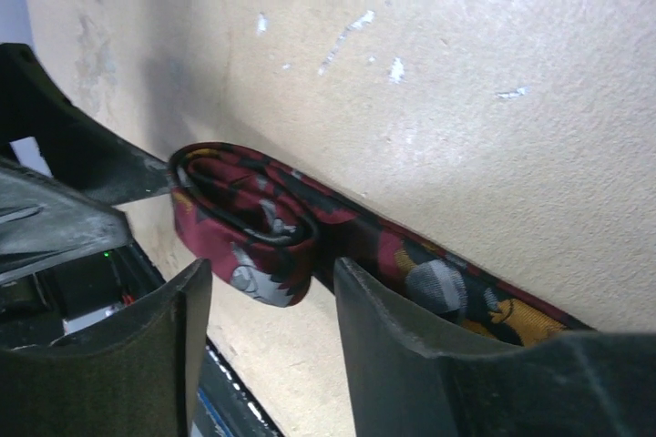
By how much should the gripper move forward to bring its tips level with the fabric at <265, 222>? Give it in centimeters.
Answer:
2.4cm from the fingertips.
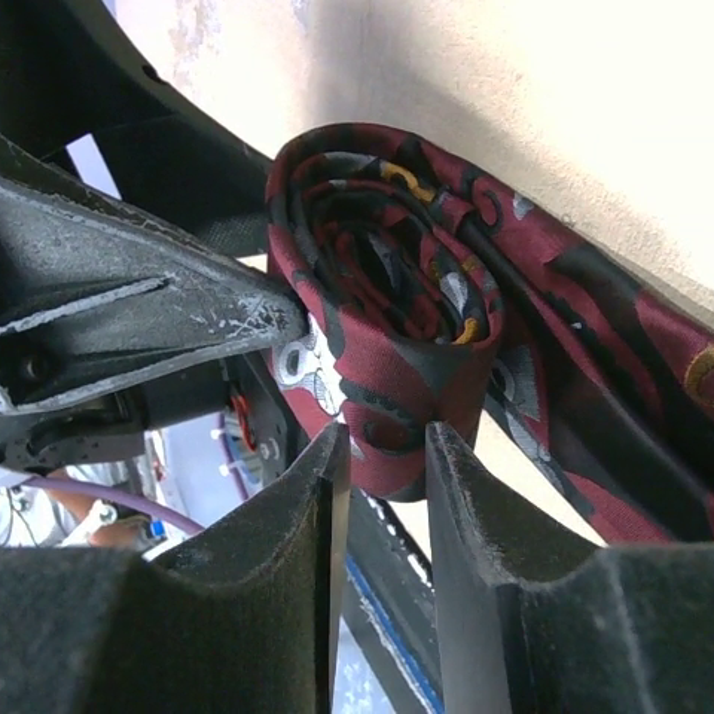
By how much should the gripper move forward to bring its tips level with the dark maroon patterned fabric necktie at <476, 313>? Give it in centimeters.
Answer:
2.3cm from the fingertips.
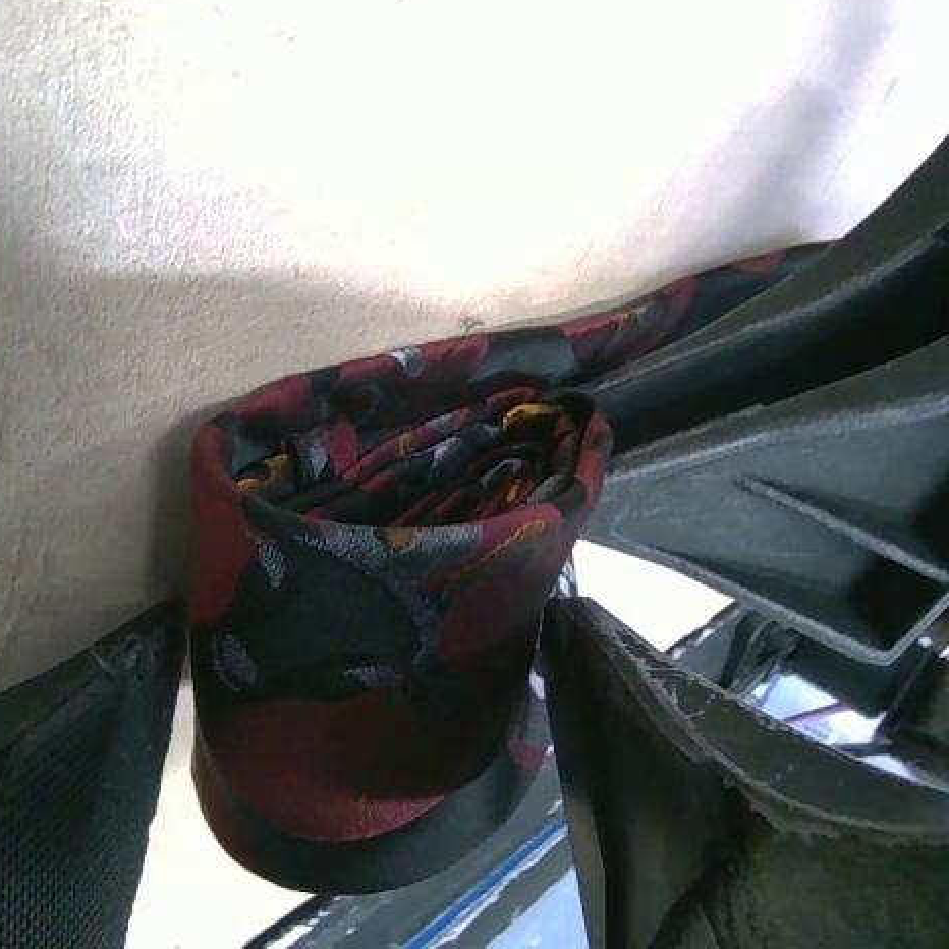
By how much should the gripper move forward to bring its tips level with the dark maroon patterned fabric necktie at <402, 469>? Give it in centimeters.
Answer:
1.8cm from the fingertips.
